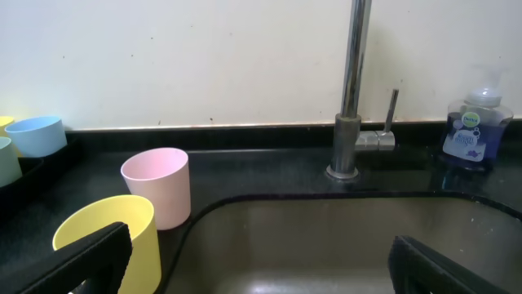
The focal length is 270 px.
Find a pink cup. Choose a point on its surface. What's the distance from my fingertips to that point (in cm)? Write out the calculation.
Where the fingertips would meet: at (260, 244), depth: about 9.7 cm
Pink cup: at (155, 171), depth: about 34.3 cm
Ahead = object depth - fingertip depth = 34.3 - 9.7 = 24.6 cm
Right of the fingertips: about -13.4 cm
Down from the fingertips: about -0.7 cm
Distance = sqrt(ahead^2 + right^2 + down^2) = sqrt(24.6^2 + (-13.4)^2 + (-0.7)^2) = 28.0 cm
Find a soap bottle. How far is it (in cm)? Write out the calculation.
Pixel: (479, 118)
Opposite edges: (458, 166), (497, 71)
Span in pixels = sqrt((497 - 458)^2 + (166 - 71)^2) = 103 px
Real span: about 15.1 cm
Distance from the camera = focal length * real span / span in pixels = 270 * 15.1 / 103 = 39.6 cm
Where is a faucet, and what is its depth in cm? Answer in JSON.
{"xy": [352, 140], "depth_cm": 38.5}
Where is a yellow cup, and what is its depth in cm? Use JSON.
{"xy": [127, 208], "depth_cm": 25.9}
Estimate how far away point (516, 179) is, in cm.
38.5
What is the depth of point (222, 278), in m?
0.335
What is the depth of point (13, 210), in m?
0.367
